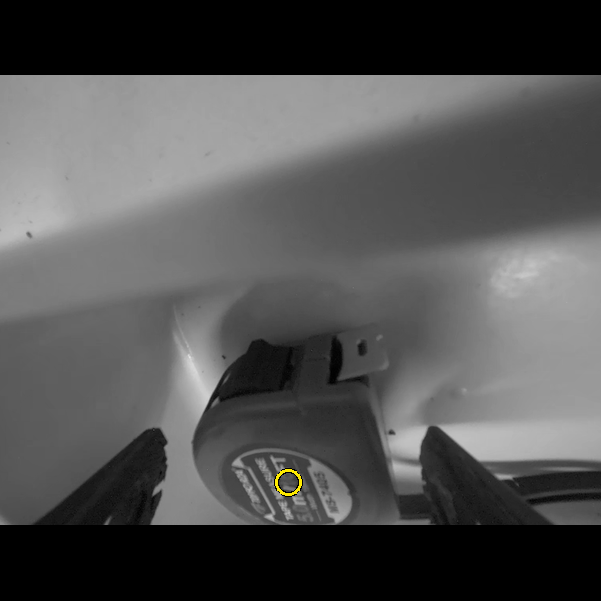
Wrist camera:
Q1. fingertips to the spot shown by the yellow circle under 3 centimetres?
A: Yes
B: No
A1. A

